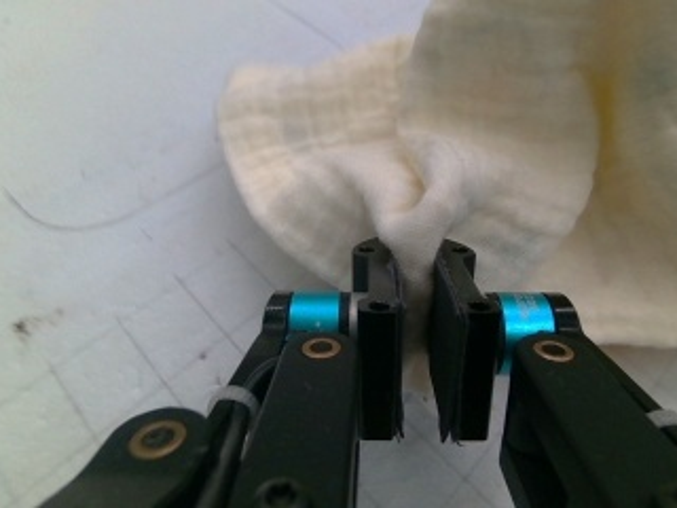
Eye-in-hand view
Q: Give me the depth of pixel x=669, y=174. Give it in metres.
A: It's roughly 0.11 m from the lens.
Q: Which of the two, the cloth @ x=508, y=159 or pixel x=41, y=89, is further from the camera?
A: Pixel x=41, y=89, by depth.
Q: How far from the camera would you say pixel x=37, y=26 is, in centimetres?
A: I'd say 22 cm.
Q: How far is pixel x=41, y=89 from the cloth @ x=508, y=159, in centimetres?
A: approx 19 cm
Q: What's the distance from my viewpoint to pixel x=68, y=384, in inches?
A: It's about 5 in away.
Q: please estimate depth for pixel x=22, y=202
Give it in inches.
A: About 6 in from the camera.
